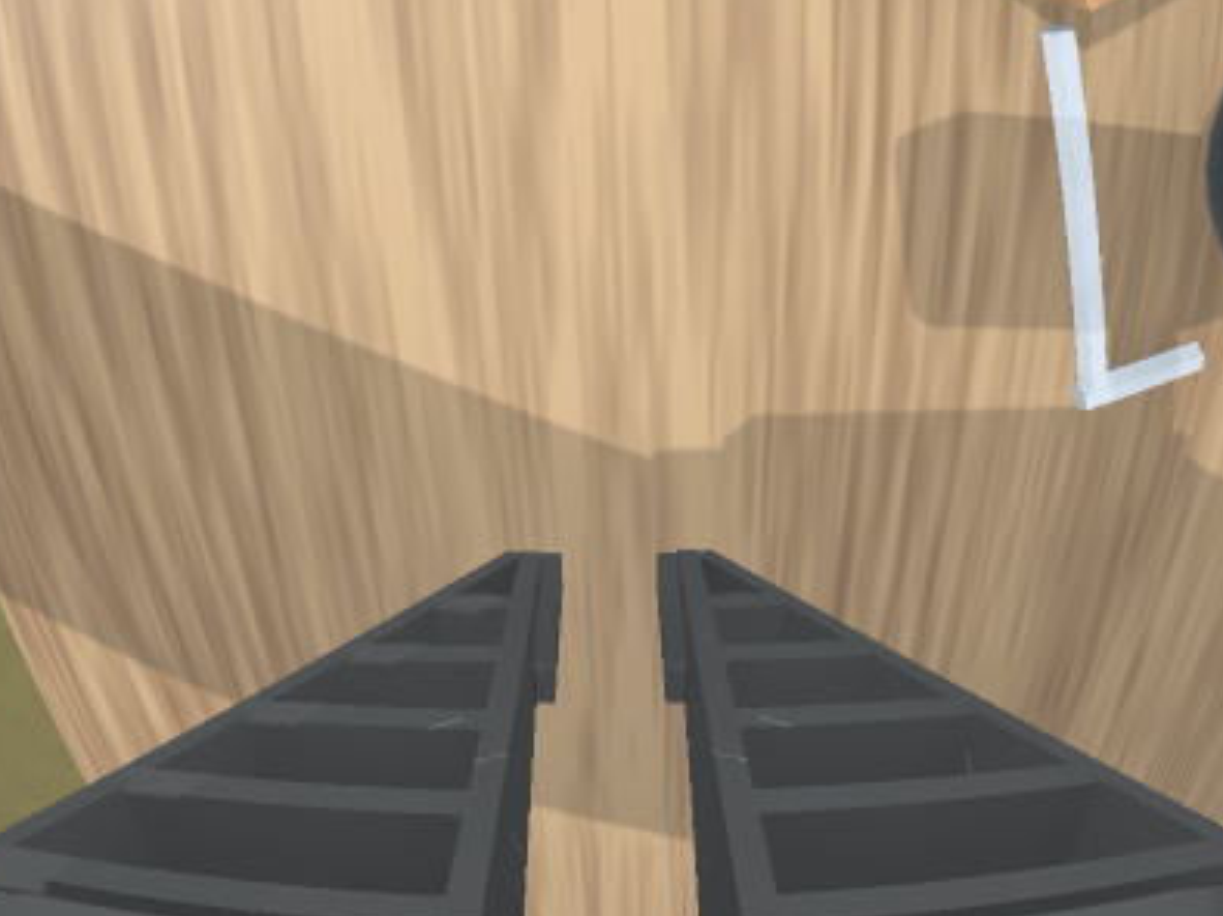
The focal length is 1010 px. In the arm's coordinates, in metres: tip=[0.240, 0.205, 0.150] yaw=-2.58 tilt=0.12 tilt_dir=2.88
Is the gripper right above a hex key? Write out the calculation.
Hex key: pixel (1084, 243)
Where the gripper would land: (568, 276)
Gap right in the picture ≈ 0.105 m
Gap up in the picture ≈ 0.007 m
Picture right, in the arm's axes = (cos(yaw), sin(yaw)) = (cos(-2.58), sin(-2.58)) = (-0.846, -0.533)
Picture up, in the arm's axes = (-sin(yaw), cos(yaw)) = (0.533, -0.846)
Move = gap right × picture right + gap up × picture up = 0.105 × (-0.846, -0.533) + 0.007 × (0.533, -0.846) = (-0.085, -0.062) m
New position = tip + move = (0.240, 0.205) + (-0.085, -0.062) = (0.155, 0.143) m
Length of the move = √((-0.085)² + (-0.062)²) = 0.105 m
Lined up (within 0.02 m)? 0.105 ≥ 0.02, so no
